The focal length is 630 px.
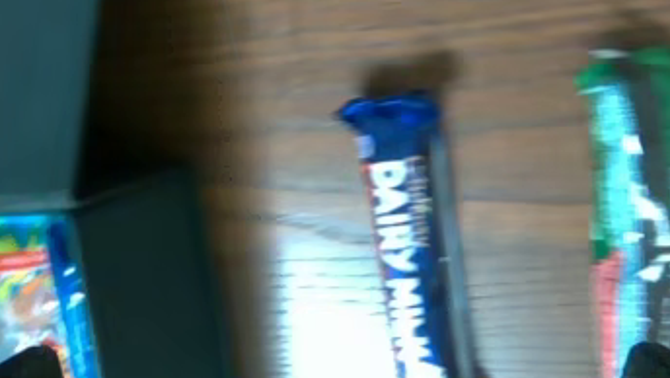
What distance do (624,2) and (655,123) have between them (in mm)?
46

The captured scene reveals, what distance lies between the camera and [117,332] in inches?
8.54

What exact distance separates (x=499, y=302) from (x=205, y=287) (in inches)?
4.82

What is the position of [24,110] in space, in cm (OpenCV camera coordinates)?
(-10.3, -2.6, 20.8)

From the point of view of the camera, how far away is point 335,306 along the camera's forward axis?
0.879 ft

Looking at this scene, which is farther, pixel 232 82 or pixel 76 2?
pixel 232 82

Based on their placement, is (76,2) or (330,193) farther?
(330,193)

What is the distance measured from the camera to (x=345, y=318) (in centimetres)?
26.8

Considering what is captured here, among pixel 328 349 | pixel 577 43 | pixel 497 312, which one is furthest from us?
pixel 328 349

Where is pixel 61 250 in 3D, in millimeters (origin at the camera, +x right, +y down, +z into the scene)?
(-109, 24, 253)

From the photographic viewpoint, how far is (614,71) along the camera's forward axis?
0.198 meters

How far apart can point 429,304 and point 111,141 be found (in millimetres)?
155

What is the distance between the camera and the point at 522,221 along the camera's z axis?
239 mm

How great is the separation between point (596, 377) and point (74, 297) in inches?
8.01

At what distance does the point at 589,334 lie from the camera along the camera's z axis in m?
0.242

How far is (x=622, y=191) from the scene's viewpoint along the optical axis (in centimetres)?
20.5

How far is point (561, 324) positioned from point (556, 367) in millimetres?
18

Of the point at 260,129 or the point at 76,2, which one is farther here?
the point at 260,129

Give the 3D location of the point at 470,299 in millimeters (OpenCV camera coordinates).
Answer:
(53, 43, 251)

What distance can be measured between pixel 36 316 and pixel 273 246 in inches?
4.59

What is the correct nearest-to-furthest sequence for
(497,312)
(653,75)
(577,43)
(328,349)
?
(653,75) < (577,43) < (497,312) < (328,349)

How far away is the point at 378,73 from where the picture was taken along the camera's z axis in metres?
0.241

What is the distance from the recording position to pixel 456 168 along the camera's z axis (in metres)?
0.241
